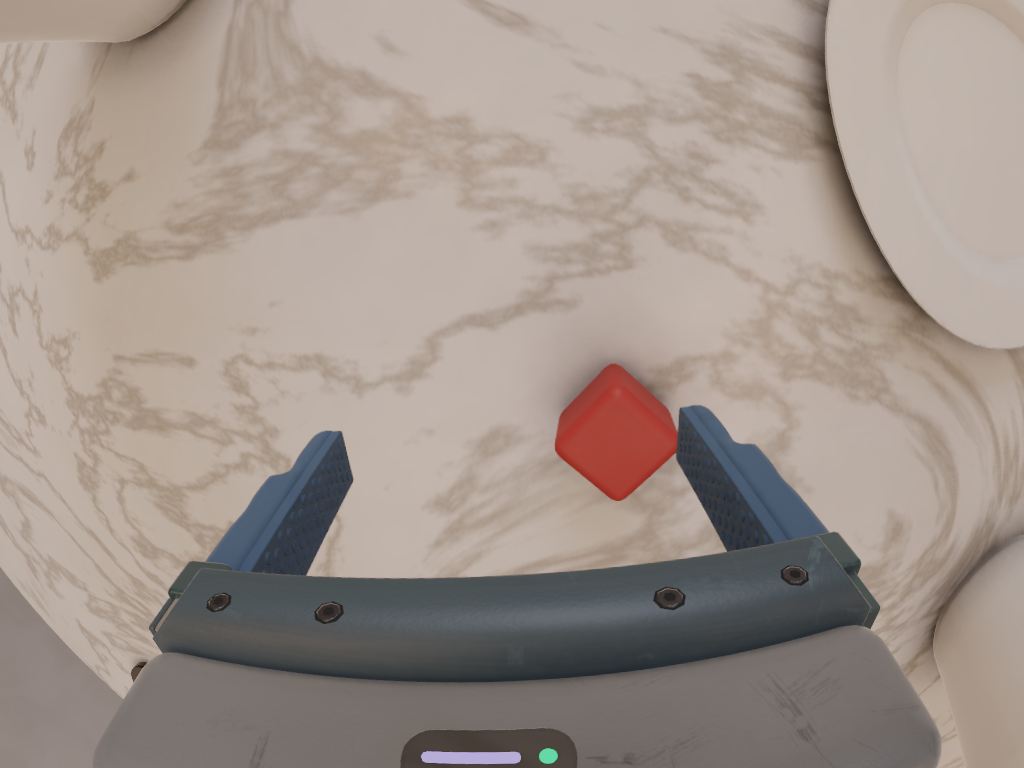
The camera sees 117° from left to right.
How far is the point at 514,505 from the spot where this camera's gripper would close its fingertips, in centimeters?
13.7

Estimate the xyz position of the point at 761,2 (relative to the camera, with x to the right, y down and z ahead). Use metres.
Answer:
(0.127, -0.194, 0.181)

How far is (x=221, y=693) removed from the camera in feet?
0.164

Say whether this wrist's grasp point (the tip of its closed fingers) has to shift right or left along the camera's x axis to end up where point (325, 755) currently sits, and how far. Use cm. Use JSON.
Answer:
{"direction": "left", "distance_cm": 2.1}

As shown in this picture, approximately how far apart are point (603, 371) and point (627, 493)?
0.200 feet

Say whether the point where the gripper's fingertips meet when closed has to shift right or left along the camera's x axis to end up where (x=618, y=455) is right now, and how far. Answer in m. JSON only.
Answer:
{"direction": "right", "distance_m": 0.048}

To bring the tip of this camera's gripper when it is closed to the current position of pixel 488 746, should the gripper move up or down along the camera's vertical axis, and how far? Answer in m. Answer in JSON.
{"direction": "down", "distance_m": 0.019}

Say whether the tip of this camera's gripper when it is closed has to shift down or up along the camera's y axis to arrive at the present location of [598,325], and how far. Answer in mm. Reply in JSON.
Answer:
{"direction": "up", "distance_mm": 50}

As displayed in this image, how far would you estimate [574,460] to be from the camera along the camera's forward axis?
22.5 centimetres

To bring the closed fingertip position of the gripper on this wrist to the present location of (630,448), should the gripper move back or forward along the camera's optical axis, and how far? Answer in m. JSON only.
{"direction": "forward", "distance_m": 0.056}

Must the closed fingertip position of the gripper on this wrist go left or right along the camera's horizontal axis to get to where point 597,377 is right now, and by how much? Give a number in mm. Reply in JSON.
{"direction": "right", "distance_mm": 43}

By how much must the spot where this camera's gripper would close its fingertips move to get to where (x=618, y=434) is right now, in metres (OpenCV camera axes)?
(0.047, 0.002, 0.055)

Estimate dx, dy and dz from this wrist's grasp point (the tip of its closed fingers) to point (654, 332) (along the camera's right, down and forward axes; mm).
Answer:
(72, -46, 83)

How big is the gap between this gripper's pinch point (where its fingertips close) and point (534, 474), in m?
0.123

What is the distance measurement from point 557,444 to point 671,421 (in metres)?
0.057

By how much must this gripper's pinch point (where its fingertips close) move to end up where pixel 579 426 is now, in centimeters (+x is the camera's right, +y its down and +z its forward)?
(3.0, -0.2, 5.8)

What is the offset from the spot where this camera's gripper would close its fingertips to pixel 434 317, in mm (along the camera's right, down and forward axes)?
(-40, -56, 98)

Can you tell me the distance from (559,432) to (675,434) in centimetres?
5.4

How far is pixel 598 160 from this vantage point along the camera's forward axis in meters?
0.223

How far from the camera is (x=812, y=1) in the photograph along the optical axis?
17.4 cm
